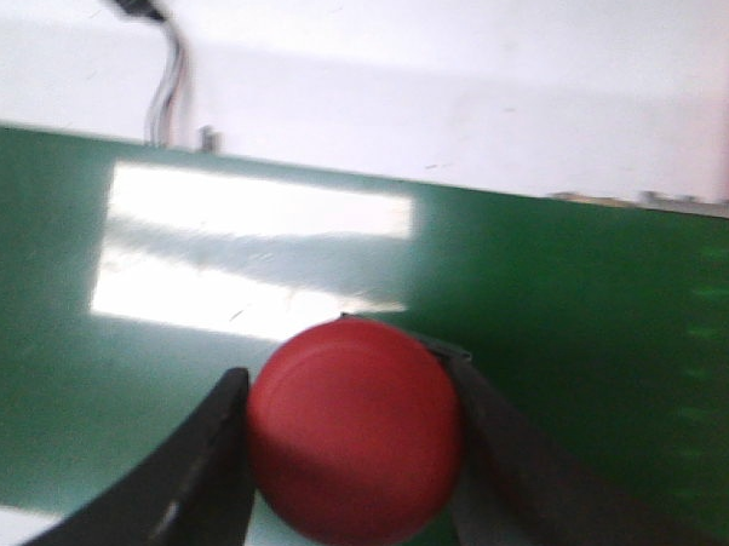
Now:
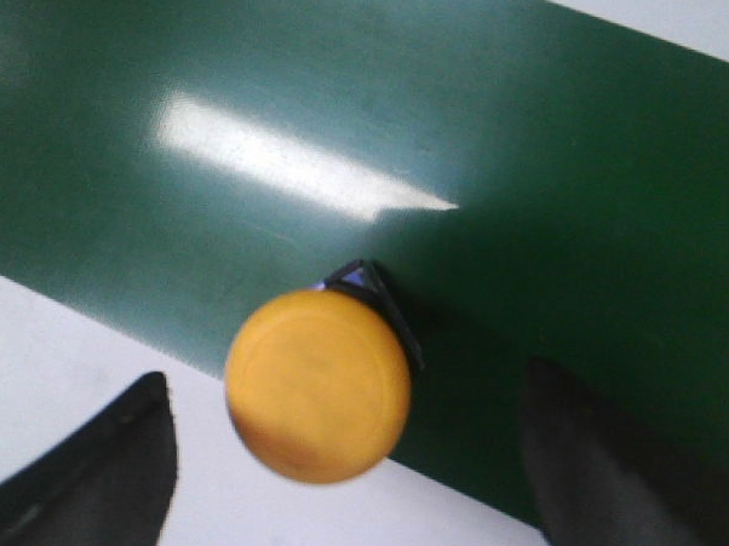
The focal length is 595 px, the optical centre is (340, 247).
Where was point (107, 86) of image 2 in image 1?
out of view
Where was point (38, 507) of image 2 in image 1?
on the gripper
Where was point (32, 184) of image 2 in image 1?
out of view
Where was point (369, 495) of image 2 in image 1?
out of view
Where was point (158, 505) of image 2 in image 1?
on the gripper
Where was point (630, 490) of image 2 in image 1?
on the gripper
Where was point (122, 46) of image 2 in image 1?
out of view
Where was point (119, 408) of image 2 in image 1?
on the gripper
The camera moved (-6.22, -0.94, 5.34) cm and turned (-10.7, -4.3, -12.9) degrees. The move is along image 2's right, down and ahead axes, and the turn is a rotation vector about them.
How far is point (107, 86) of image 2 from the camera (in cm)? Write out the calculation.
Match in image 1: out of view, so can't triangulate
Depth: about 20.4 cm
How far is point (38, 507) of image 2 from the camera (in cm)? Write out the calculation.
Match in image 1: it moves with the camera, so can't triangulate
Depth: about 7.1 cm
